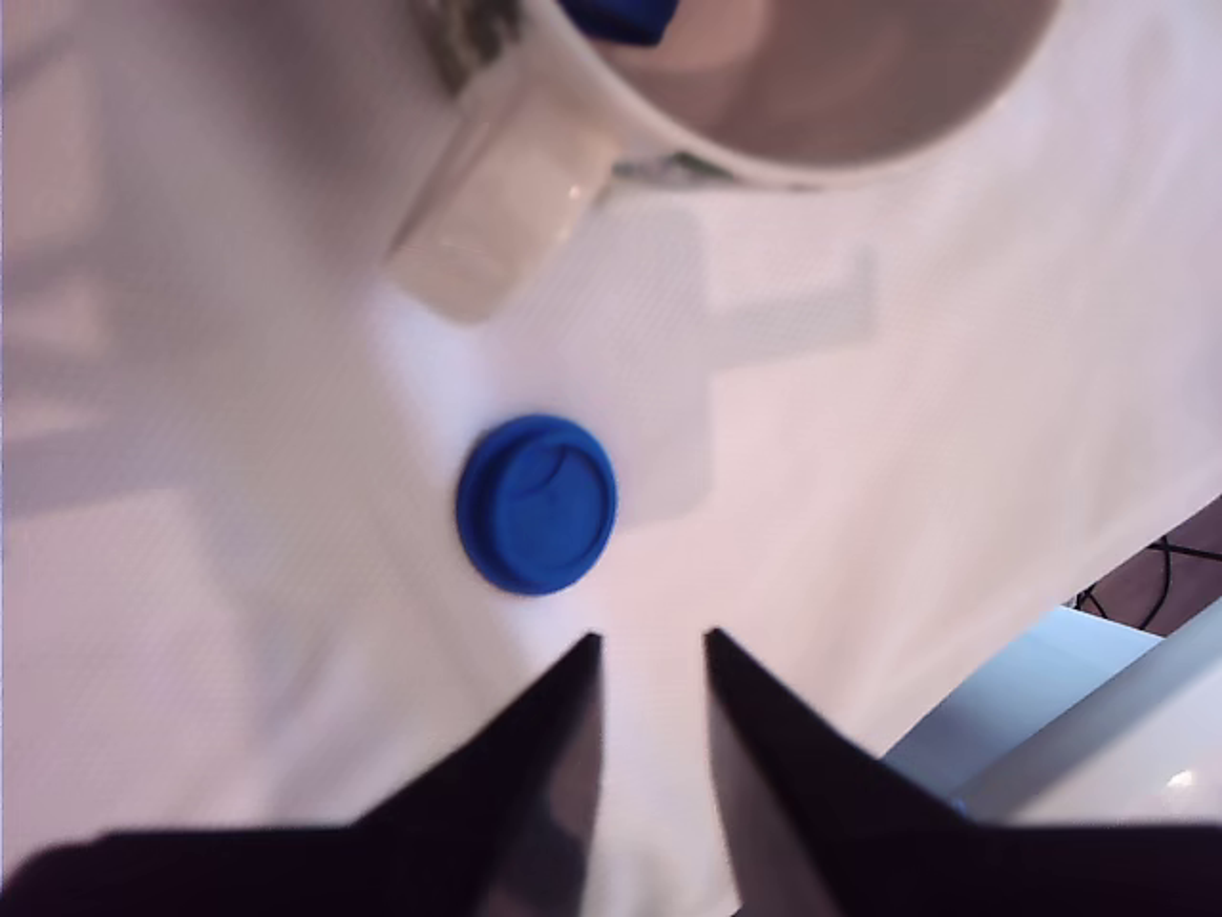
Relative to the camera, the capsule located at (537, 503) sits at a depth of 8.3in.
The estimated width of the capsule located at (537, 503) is 1.6in.
